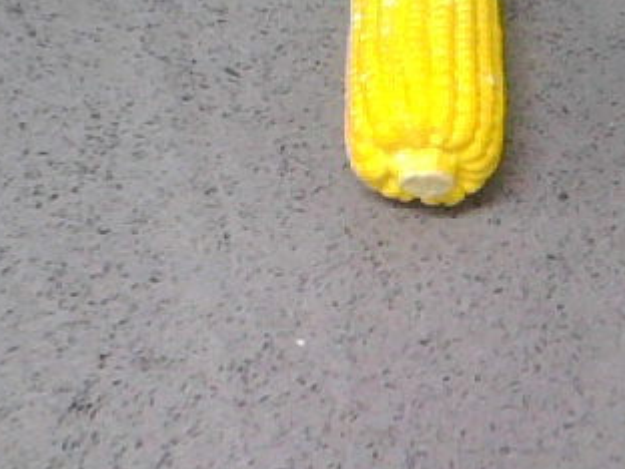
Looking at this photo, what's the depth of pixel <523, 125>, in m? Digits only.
0.348

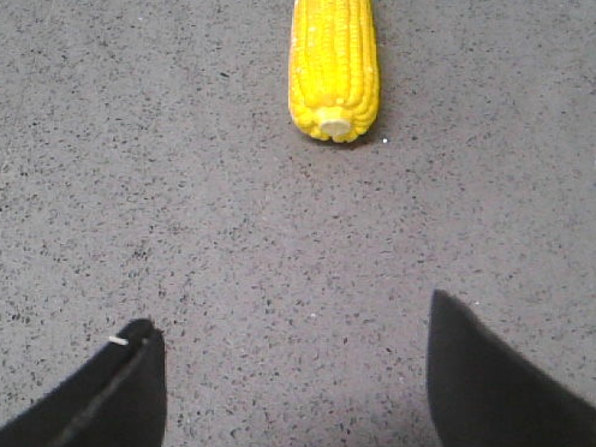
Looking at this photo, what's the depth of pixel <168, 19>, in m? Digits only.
0.400

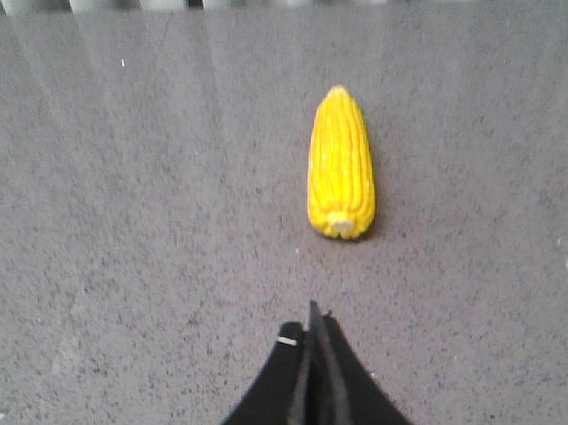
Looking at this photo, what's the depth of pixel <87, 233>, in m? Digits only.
0.415

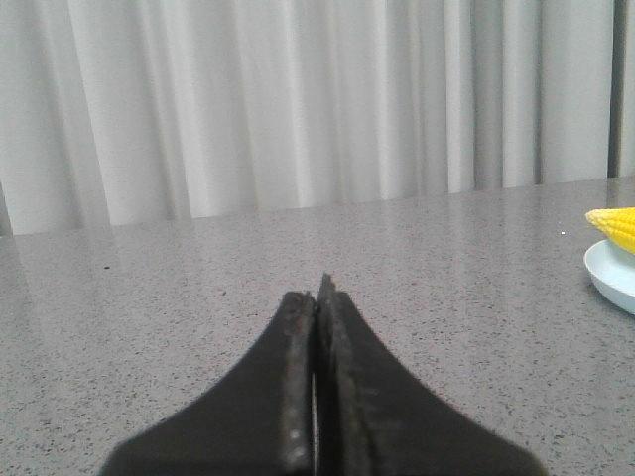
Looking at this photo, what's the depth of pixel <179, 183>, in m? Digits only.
0.766

